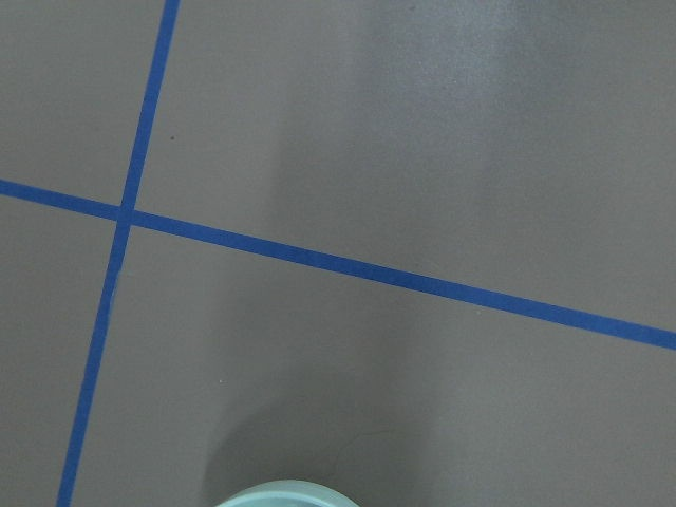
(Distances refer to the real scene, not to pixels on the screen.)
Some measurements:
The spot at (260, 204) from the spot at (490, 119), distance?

0.152 meters

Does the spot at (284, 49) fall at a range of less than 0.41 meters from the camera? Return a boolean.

true

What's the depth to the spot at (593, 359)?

0.290 meters

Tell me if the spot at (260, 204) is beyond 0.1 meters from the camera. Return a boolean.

true

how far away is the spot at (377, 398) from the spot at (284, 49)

0.230 meters

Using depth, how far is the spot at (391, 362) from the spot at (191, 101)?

0.212 meters

